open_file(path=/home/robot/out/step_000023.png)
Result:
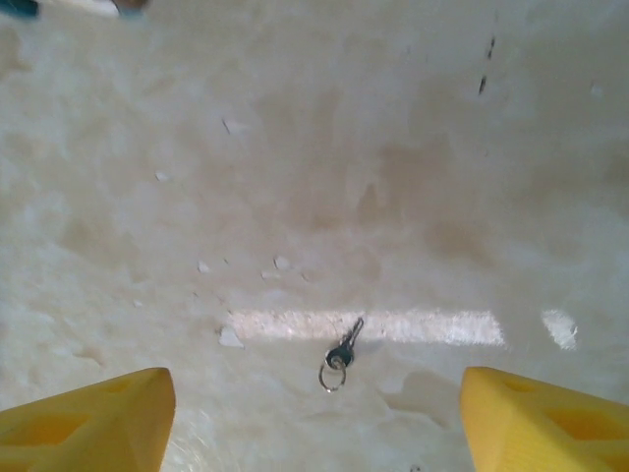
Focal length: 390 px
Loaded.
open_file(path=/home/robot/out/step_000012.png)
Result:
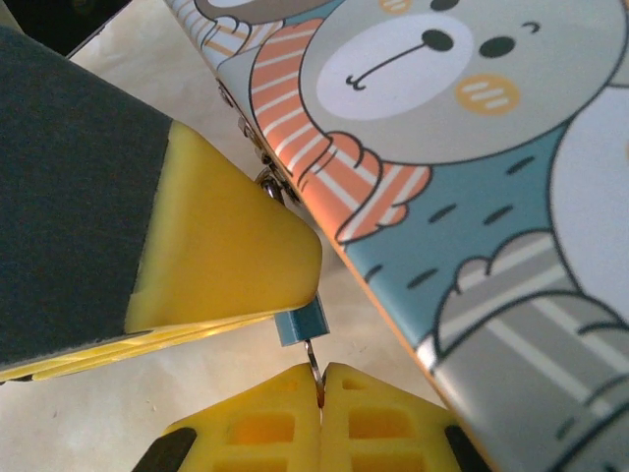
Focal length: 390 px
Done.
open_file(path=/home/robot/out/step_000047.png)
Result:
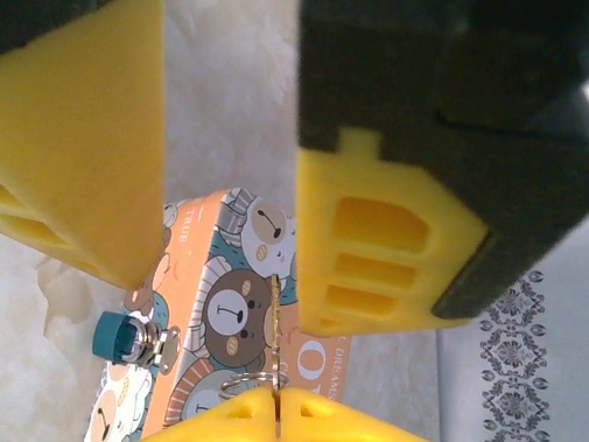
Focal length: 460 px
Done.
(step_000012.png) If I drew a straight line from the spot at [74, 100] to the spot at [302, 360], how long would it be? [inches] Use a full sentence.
The straight-line distance between the spot at [74, 100] and the spot at [302, 360] is 3.4 in.
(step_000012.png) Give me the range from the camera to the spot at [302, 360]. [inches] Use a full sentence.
Looking through the camera, the spot at [302, 360] is about 4.6 in away.
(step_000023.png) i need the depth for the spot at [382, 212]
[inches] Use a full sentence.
The z-distance from the camera to the spot at [382, 212] is 7.0 in.
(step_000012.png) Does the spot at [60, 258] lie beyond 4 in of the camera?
no
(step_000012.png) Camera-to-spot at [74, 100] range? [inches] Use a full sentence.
The picture puts the spot at [74, 100] at a depth of 2.4 in.
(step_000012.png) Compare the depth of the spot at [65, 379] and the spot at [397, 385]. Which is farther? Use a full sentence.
As for the spot at [65, 379] and the spot at [397, 385], the farther away is the spot at [65, 379].
